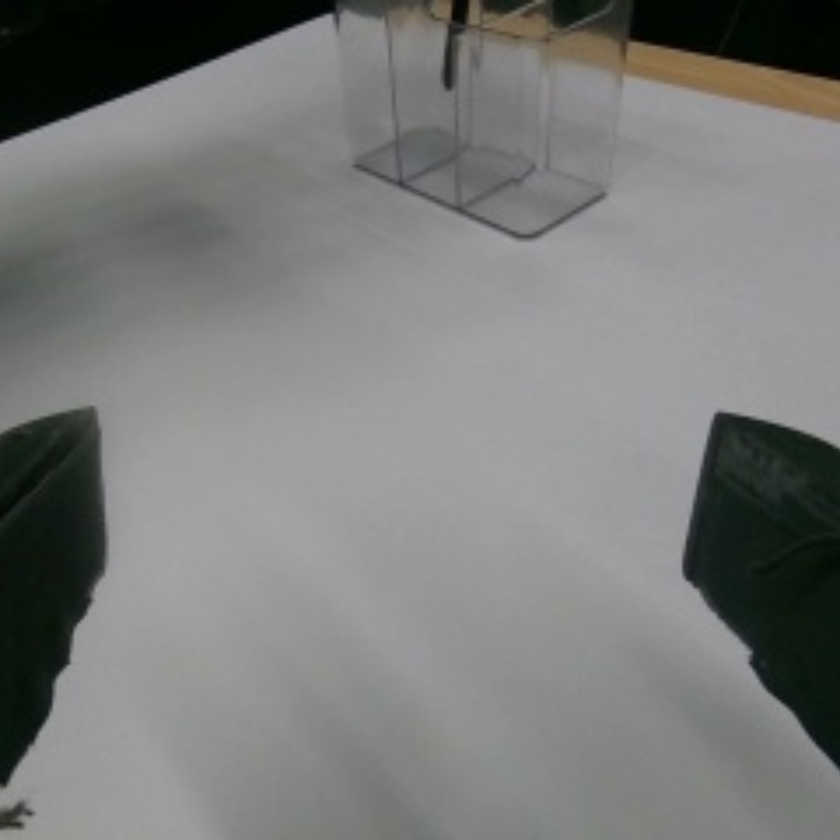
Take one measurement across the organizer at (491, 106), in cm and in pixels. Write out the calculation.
True span: about 13.2 cm
Edges: (348, 119), (617, 119)
Span in pixels = 617 - 348 = 269 px
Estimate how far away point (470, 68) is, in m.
0.308
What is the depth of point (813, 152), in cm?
35.7
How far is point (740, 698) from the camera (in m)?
0.182
